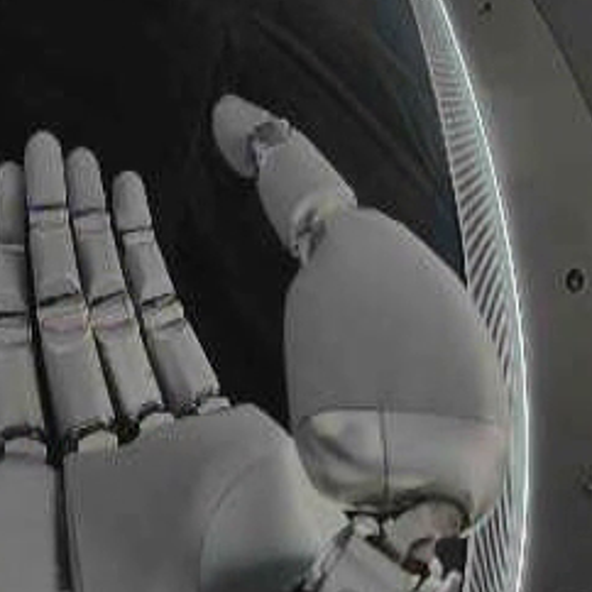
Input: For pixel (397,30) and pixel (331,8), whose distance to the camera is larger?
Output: pixel (397,30)
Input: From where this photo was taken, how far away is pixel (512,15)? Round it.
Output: 138cm
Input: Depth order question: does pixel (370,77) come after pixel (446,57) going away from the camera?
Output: no
